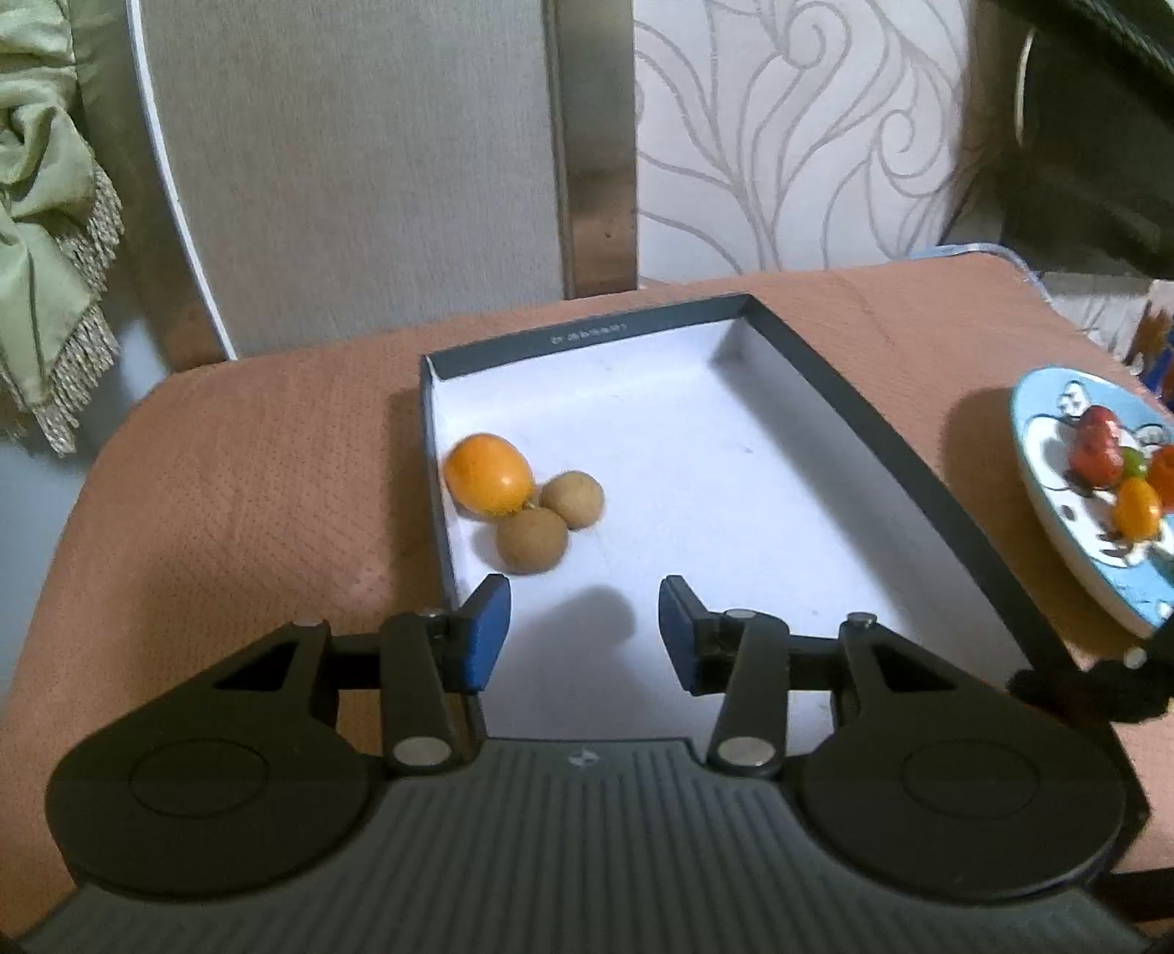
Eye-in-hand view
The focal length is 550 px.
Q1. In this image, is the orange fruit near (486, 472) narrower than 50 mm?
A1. Yep

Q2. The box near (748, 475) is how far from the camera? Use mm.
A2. 234 mm

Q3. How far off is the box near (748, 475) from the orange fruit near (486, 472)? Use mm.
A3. 112 mm

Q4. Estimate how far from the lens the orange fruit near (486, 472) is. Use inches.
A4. 8.1 in

